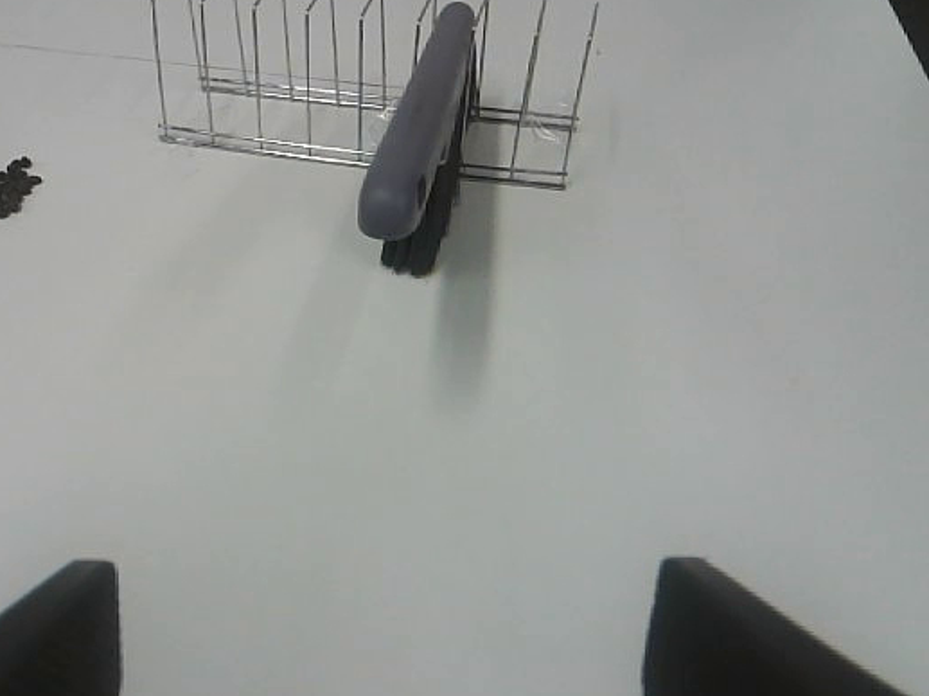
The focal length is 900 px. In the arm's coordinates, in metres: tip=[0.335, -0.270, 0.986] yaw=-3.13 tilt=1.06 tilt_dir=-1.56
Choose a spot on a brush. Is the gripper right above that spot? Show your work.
Brush: pixel (421, 142)
Where the gripper would land: below the picture
Error right in the picture ≈ 0.028 m
Error up in the picture ≈ 0.321 m
Picture right, in the arm's axes = (cos(yaw), sin(yaw)) = (cos(-3.13), sin(-3.13)) = (-1.000, -0.012)
Picture up, in the arm's axes = (-sin(yaw), cos(yaw)) = (0.012, -1.000)
Move = error right · picture right + error up · picture up = 0.028 · (-1.000, -0.012) + 0.321 · (0.012, -1.000) = (-0.024, -0.321) m
New position = tip + move = (0.335, -0.270) + (-0.024, -0.321) = (0.311, -0.591) m
Distance to move = √((-0.024)² + (-0.321)²) = 0.322 m
Lined up (within 0.02 m)? 0.322 ≥ 0.02, so no
